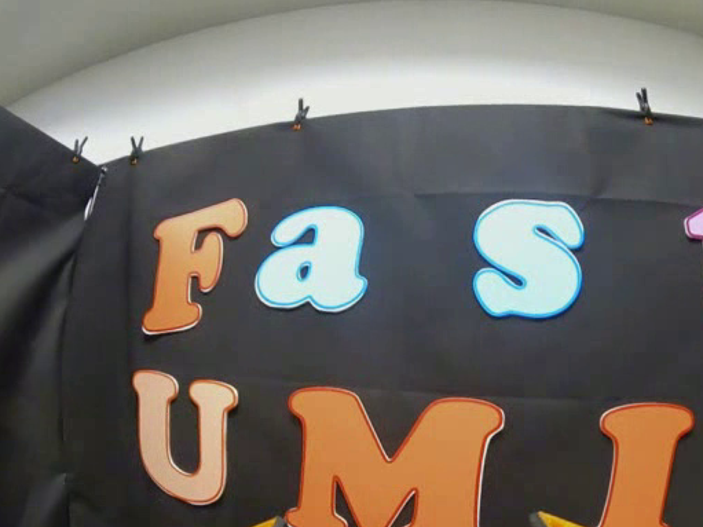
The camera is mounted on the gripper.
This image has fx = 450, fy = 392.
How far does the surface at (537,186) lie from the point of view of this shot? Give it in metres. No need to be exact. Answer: 0.74m
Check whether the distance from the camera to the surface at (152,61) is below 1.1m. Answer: No
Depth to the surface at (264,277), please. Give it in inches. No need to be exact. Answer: 33in
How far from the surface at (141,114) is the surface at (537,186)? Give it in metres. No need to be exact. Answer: 2.06m
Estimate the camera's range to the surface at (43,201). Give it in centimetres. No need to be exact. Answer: 98cm
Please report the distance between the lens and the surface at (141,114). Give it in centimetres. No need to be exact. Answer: 204cm
